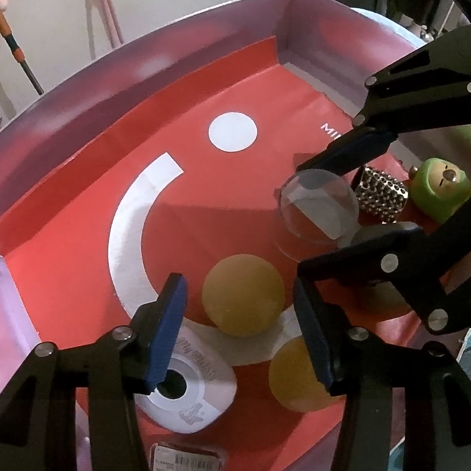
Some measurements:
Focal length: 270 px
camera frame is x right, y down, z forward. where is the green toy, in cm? (11.8, -1.2, 12.7)
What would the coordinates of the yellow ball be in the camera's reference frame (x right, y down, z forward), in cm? (0.2, 4.0, 11.7)
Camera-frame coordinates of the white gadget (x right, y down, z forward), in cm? (-1.9, 7.3, 9.3)
